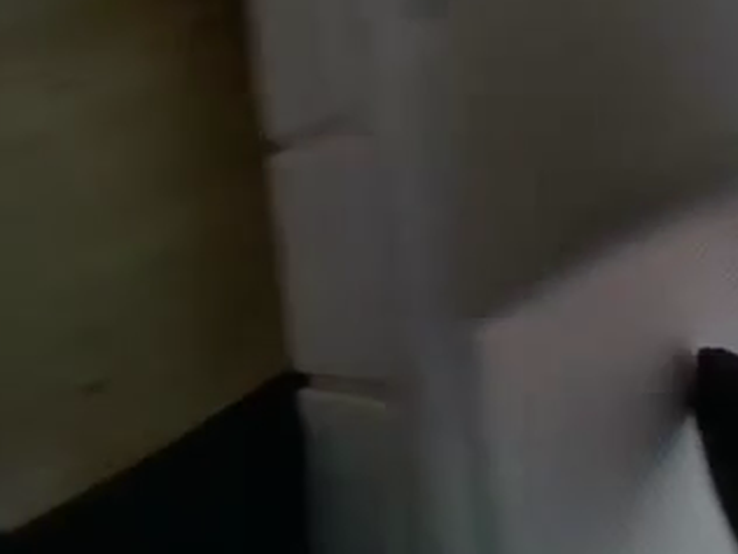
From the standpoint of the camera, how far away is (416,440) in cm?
7.7

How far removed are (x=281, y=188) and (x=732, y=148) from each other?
0.151 ft

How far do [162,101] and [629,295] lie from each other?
0.203 feet

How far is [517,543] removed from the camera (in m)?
0.081

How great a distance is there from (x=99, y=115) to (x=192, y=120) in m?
0.011

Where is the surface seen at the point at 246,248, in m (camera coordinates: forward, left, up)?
(0.108, 0.017, 0.004)

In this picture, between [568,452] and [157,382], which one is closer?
[568,452]

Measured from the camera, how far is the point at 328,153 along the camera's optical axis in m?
0.078

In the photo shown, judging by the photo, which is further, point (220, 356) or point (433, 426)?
point (220, 356)

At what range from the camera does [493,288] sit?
7.3cm

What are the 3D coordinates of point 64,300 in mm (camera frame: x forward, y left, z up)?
(95, 36, -3)

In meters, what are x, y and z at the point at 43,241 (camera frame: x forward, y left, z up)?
(0.092, 0.037, 0.004)

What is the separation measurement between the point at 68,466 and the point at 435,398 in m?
0.053

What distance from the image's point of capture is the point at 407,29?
7.2 cm

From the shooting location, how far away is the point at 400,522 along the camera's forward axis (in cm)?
8.0

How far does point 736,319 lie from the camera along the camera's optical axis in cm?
10.9

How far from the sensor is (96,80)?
90 millimetres

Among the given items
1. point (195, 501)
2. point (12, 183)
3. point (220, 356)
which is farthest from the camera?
point (220, 356)

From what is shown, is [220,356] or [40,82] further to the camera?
[220,356]

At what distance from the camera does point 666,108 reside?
0.067 m

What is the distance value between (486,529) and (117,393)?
0.052 metres

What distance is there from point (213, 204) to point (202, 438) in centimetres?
3.5

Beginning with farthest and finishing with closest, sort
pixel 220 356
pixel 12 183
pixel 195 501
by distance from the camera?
1. pixel 220 356
2. pixel 12 183
3. pixel 195 501
